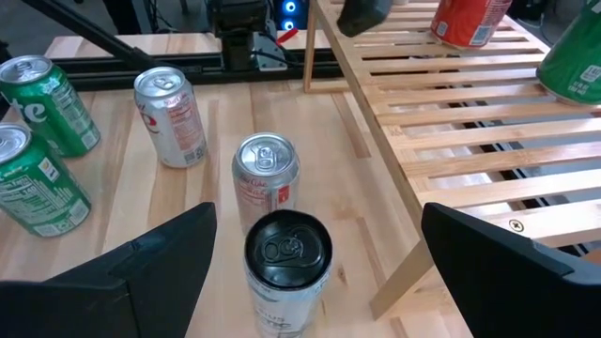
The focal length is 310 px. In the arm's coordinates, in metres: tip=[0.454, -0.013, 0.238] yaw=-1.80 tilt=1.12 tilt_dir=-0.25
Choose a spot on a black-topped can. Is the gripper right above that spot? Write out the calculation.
Black-topped can: at (285, 263)
Going straight down, the gripper lands: below the image
Error right in the image ≈ -0.016 m
Error up in the image ≈ 0.023 m
Image right, in the arm's axes = (cos(yaw), sin(yaw)) = (cos(-1.80), sin(-1.80)) = (-0.227, -0.974)
Image up, in the arm's axes = (-sin(yaw), cos(yaw)) = (0.974, -0.227)
Move = error right * image right + error up * image up = -0.016 * (-0.227, -0.974) + 0.023 * (0.974, -0.227) = (0.026, 0.010) m
New position = tip + move = (0.454, -0.013) + (0.026, 0.010) = (0.480, -0.003) m
Length of the move = sqrt(0.026^2 + 0.010^2) = 0.028 m
Lined up (within 0.02 m)? 0.028 >= 0.02, so no
